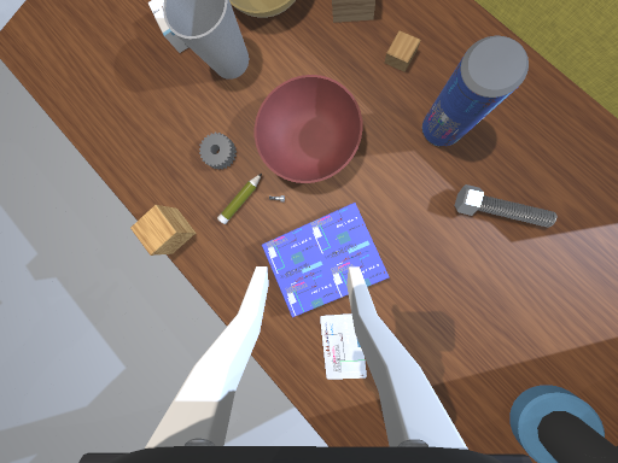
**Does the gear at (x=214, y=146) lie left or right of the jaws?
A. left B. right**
A

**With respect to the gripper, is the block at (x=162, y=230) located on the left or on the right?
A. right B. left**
B

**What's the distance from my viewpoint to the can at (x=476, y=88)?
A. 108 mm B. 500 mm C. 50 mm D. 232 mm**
D

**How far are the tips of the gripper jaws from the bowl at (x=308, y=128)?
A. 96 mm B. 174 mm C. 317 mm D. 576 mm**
C

